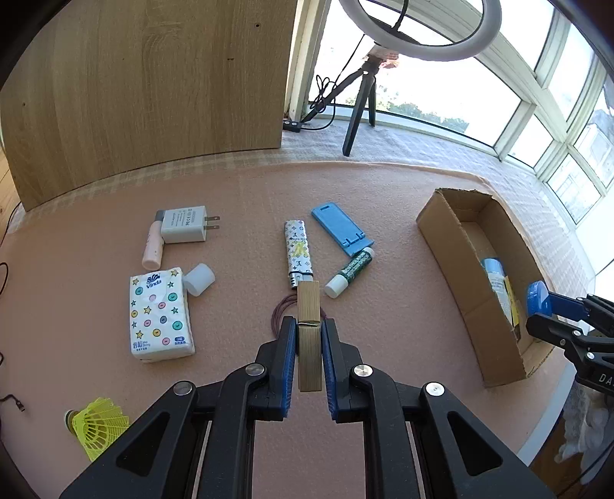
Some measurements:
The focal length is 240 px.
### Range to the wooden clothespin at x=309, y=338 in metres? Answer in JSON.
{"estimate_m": 0.118}

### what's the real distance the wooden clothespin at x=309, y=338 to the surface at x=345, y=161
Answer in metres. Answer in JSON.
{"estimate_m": 0.326}

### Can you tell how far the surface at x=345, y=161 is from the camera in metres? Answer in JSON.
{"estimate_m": 0.363}

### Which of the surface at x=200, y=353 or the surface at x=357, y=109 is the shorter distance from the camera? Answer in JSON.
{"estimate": "surface at x=200, y=353"}

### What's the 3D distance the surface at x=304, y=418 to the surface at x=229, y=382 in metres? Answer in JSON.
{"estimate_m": 0.127}

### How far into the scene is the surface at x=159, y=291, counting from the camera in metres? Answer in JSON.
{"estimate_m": 0.168}

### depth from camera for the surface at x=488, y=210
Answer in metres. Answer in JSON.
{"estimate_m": 0.315}

